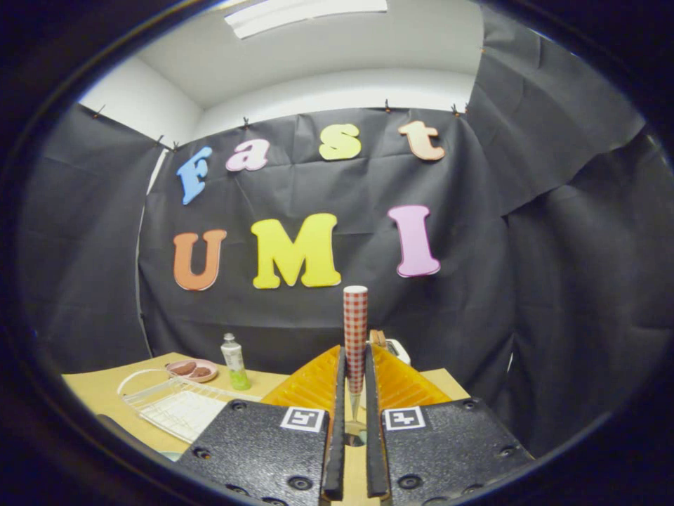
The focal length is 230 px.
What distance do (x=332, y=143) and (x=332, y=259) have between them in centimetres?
59.9

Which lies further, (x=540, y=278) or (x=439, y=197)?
(x=439, y=197)

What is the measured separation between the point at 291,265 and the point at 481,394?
1.040 meters

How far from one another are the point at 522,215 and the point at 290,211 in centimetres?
89.7

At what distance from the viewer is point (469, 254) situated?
76.7 cm

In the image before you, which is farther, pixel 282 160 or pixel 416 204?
pixel 282 160

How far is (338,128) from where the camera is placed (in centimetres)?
92.3

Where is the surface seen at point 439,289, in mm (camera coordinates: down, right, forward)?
(151, 370, 756)

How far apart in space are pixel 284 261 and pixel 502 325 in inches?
35.93

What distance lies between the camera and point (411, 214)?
2.662 feet

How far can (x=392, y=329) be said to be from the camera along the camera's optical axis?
74.4 centimetres

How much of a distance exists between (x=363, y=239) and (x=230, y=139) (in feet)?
3.182

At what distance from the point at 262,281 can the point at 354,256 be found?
1.196 ft

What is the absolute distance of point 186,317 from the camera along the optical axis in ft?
2.665

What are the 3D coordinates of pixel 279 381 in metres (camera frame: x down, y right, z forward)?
(0.491, -0.205, 0.624)

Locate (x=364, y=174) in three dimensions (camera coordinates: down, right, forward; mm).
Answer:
(-368, 108, 871)

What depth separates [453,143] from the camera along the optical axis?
823mm

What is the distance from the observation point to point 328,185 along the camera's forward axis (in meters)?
0.866

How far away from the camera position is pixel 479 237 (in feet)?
2.527

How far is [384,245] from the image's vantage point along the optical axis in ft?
2.629

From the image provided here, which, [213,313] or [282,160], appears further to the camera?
[282,160]
